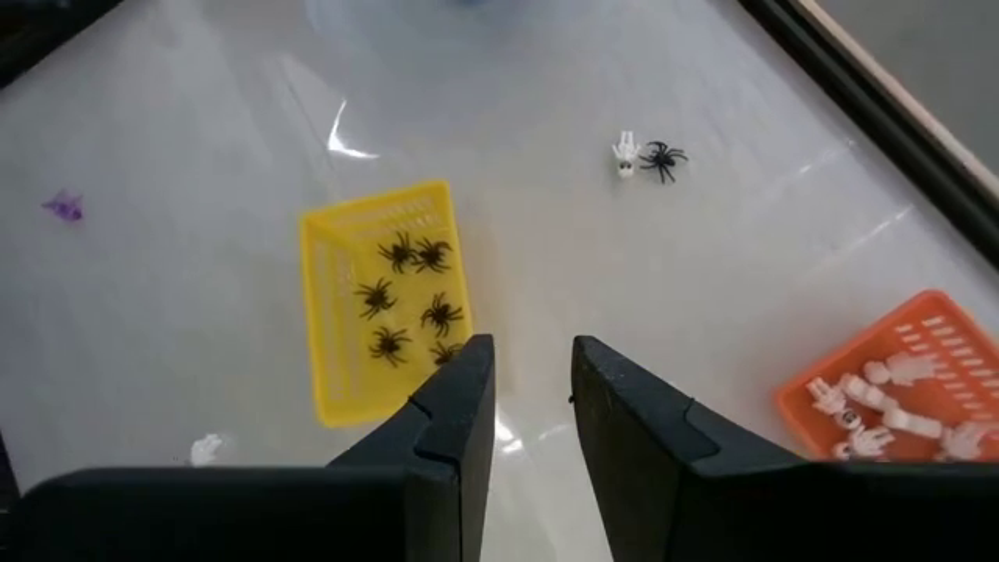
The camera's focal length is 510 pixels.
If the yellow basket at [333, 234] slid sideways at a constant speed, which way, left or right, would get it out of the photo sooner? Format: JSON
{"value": "left"}

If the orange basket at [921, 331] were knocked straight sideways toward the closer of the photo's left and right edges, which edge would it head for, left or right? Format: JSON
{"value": "right"}

